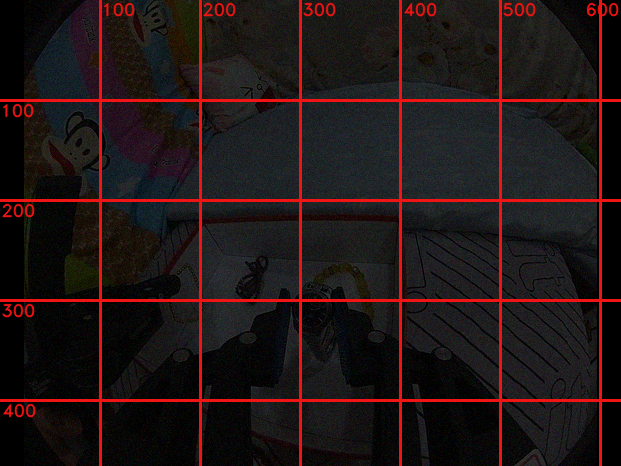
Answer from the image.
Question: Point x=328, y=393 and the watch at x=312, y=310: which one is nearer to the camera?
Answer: the watch at x=312, y=310

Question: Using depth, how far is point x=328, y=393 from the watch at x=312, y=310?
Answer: 9.2 centimeters

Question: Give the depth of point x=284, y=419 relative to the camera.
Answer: 13.6 centimeters

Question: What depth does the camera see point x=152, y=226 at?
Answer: 35.2 centimeters

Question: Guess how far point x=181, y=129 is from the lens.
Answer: 55.1 centimeters

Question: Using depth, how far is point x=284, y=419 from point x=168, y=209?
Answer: 40.0 centimeters

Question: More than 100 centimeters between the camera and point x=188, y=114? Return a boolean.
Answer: false

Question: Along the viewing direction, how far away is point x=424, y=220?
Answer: 23.0 centimeters

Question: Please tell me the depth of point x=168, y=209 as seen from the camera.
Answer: 36.5 centimeters

